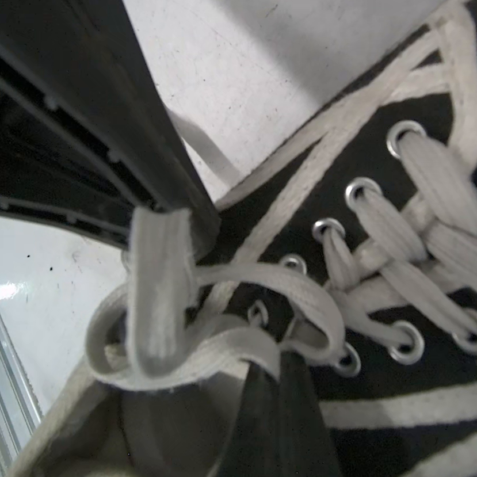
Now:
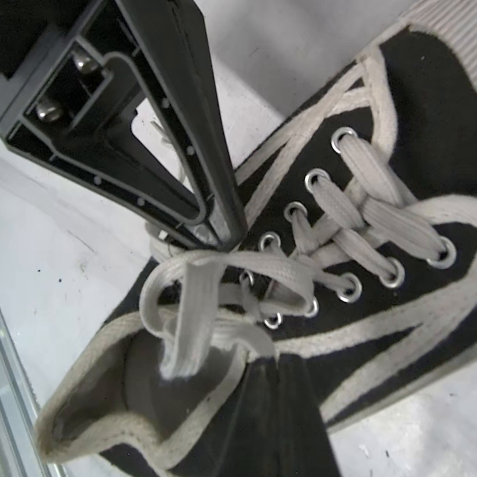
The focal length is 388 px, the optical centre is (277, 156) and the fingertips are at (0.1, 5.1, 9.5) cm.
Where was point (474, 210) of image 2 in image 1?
out of view
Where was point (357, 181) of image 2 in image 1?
[422, 199]
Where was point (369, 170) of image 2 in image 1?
[443, 184]
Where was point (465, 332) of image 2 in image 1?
out of view
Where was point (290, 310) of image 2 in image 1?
[313, 354]
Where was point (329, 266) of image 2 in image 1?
[377, 311]
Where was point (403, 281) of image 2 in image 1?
out of view
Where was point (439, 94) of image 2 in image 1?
out of view
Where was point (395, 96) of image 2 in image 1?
out of view
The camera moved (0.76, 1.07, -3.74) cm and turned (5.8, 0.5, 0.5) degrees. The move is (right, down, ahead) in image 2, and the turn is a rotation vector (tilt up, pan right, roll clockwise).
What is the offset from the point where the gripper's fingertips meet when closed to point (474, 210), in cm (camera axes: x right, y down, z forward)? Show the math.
In image 1: out of view, so can't triangulate
Depth ≈ 10.7 cm
Right of the camera = (x − centre x) × depth / focal length = (474 − 277) × 10.7 / 388 = 5.4 cm
Down from the camera = (y − centre y) × depth / focal length = (210 − 156) × 10.7 / 388 = 1.5 cm
Offset = (right, down, depth) − fingertips = (5.4, 1.5, 10.7) − (0.1, 5.1, 9.5) = (5.3, -3.6, 1.2) cm
Would the fingertips close on that exact spot? no
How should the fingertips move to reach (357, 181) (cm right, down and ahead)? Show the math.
In image 1: (422, 199)
Lens distortion: small
With the camera's turn undone = (422, 199) rotated by (-5.8, -0.5, -0.5) degrees = (421, 238)
Disparity in x = 421 − 357 = 64 px
Pixels from centre = 421 − 277 = 144 px
Depth = (focal length × move right − pixels from centre × move ahead) / disparity = (388 × 0.76 − 144 × (-3.74)) / 64 = (294.88 − (-538.56)) / 64 = 833.44 / 64 = 13.0 cm
Right of the camera = (x − centre x) × depth / focal length = (357 − 277) × 13.0 / 388 = 2.7 cm
Down from the camera = (y − centre y) × depth / focal length = (181 − 156) × 13.0 / 388 = 0.8 cm
Offset = (right, down, depth) − fingertips = (2.7, 0.8, 13.0) − (0.1, 5.1, 9.5) = (2.6, -4.3, 3.5) cm
Would the fingertips close on that exact spot? no
